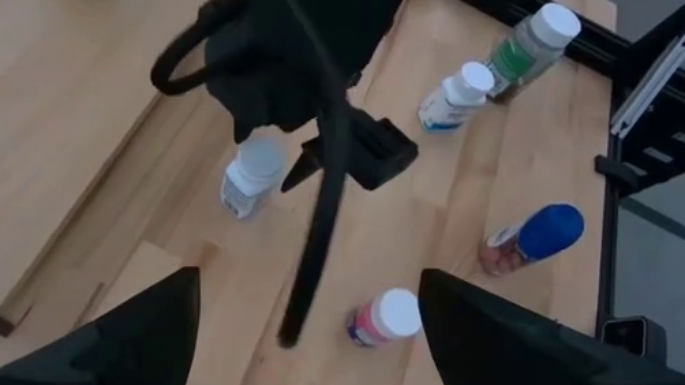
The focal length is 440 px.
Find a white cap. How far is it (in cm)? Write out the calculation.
Location: (554, 22)
Opposite edges: (540, 9), (570, 40)
Apparent size = sqrt((570 - 540)^2 + (40 - 9)^2) = 43 px
True size: about 5.0 cm
Depth = focal length * true size / apparent size = 440 * 5.0 / 43 = 51.2 cm
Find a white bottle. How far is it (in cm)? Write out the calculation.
Location: (448, 108)
Opposite edges: (426, 130), (486, 69)
Apparent size = sqrt((486 - 426)^2 + (130 - 69)^2) = 86 px
True size: about 9.2 cm
Depth = focal length * true size / apparent size = 440 * 9.2 / 86 = 47.1 cm
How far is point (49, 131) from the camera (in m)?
0.38
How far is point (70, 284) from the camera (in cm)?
37.6
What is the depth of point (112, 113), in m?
0.40
